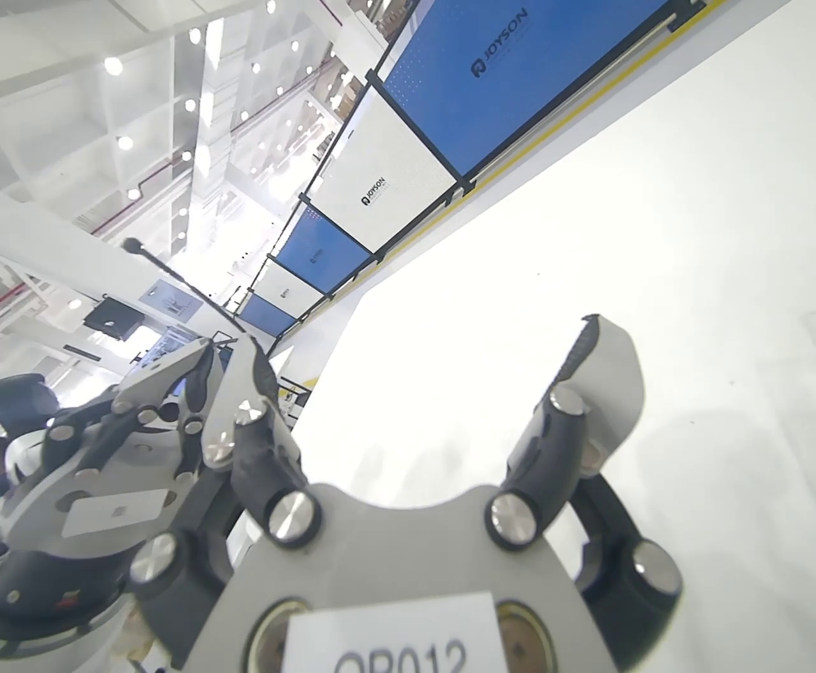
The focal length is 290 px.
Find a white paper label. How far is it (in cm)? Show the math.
Position in the image: (396, 631)
Edges: (287, 632), (499, 632)
Apparent span = 499 - 287 = 212 px
Actual span ~ 3.3 cm
Distance = focal length * actual span / apparent span = 290 * 3.3 / 212 = 4.5 cm
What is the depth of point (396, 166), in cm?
243.2
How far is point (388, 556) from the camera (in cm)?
5.4
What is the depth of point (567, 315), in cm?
25.9
